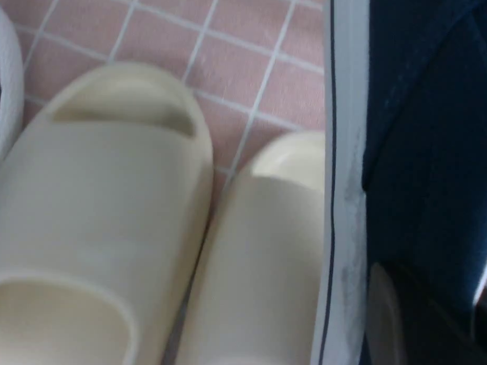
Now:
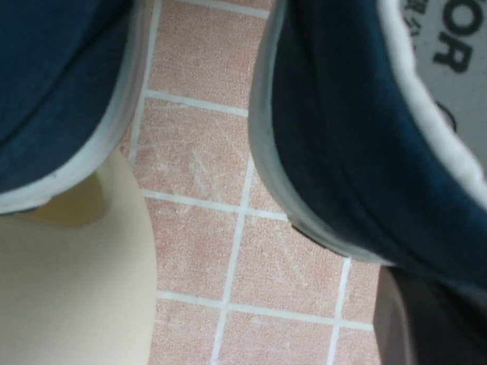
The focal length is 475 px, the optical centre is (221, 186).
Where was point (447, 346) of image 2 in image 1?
on the gripper
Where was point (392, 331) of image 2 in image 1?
on the gripper
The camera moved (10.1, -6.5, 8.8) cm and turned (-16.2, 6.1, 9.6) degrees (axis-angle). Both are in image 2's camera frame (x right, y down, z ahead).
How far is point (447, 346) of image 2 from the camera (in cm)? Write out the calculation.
In image 1: it moves with the camera, so can't triangulate
Estimated depth ≈ 8.3 cm
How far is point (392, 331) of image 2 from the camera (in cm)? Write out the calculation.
In image 1: it moves with the camera, so can't triangulate
Estimated depth ≈ 8.9 cm
